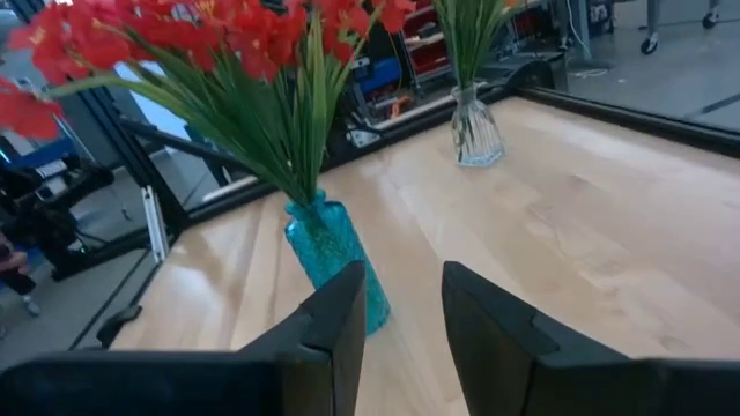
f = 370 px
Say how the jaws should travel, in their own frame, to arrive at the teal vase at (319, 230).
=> 2.0 in to the left, 2.3 in down, 6.5 in forward.
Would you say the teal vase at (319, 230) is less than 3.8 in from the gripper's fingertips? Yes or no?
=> No.
